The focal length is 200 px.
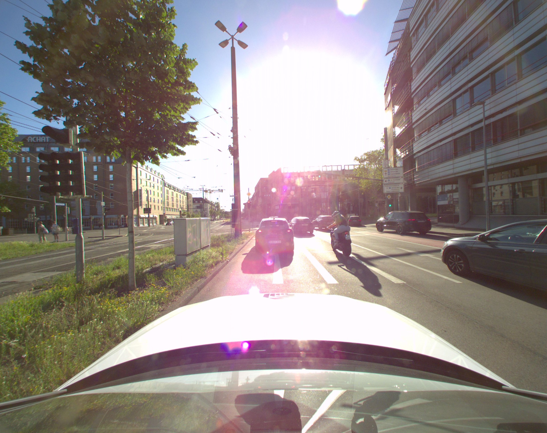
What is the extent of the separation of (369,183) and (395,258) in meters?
40.8

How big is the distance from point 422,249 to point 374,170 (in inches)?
1514

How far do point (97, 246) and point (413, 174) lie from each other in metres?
29.8

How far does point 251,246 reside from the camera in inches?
408

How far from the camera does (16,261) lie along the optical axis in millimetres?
9490

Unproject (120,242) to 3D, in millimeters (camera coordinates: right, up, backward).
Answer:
(-12579, -2182, -16455)

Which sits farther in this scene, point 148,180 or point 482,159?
point 148,180

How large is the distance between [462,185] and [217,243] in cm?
1944

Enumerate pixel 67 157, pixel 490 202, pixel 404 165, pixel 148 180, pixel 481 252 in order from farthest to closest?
1. pixel 148 180
2. pixel 404 165
3. pixel 490 202
4. pixel 67 157
5. pixel 481 252

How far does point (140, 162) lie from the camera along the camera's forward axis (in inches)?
168

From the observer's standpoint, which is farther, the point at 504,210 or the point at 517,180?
the point at 504,210

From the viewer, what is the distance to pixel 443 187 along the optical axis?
21.1 meters

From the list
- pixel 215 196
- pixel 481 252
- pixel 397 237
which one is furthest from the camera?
pixel 215 196

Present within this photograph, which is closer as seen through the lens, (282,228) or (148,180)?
(282,228)

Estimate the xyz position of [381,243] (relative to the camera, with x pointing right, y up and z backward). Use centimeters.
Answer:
(556, -146, -1091)

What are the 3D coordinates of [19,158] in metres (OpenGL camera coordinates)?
(-75.49, 16.30, -59.87)

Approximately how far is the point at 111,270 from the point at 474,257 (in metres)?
9.66

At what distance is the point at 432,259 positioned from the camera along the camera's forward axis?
675cm

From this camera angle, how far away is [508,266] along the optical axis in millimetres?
3992

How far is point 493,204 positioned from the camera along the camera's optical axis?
16719mm

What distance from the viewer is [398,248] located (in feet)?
30.2

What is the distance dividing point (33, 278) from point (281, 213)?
7233 cm

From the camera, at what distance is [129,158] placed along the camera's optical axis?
13.8 ft
